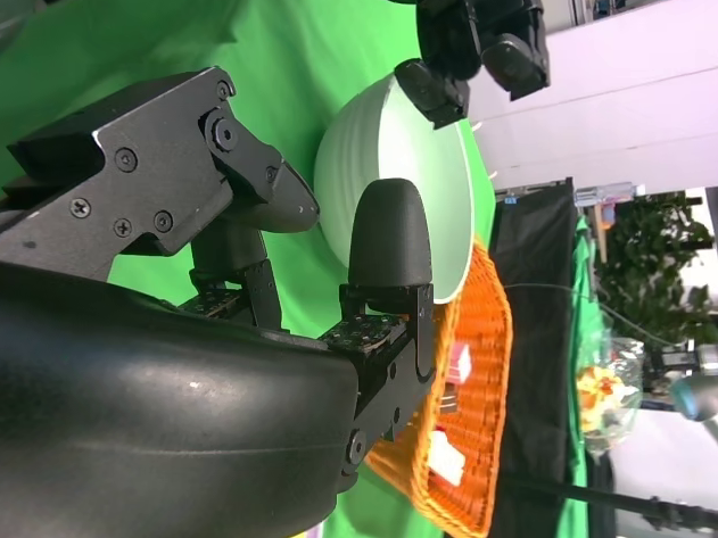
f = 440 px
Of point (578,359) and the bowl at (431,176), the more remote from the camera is point (578,359).
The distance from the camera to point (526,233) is 122.2 cm.
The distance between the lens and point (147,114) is 6.6 cm.
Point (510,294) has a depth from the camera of 113.8 cm.
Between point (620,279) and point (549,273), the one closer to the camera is point (549,273).
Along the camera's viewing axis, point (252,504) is 5.5 cm out.
